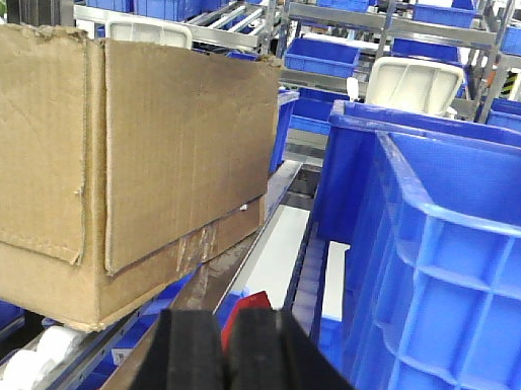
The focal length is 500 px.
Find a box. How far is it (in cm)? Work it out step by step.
Location: (52, 155)
Edge pixels: (75, 327), (90, 39)
Span in pixels = √((90 − 75)² + (327 − 39)²) = 288 px
Actual span ≈ 19.9 cm
Depth = focal length × actual span ÷ span in pixels = 500 × 19.9 ÷ 288 = 34.5 cm
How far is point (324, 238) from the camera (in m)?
0.735
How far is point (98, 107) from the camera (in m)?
0.309
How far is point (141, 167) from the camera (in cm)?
35.7
